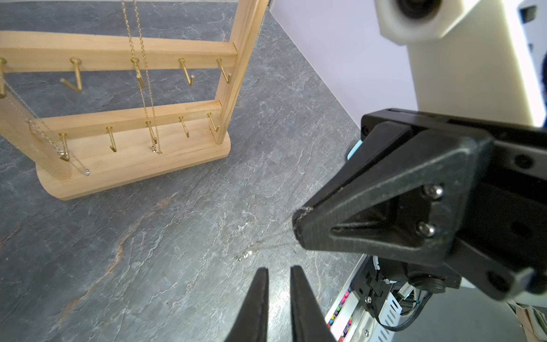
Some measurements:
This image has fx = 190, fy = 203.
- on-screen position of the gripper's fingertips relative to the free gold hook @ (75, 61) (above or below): below
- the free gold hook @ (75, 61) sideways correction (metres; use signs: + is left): 0.160
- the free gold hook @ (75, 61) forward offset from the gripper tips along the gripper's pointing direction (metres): 0.111
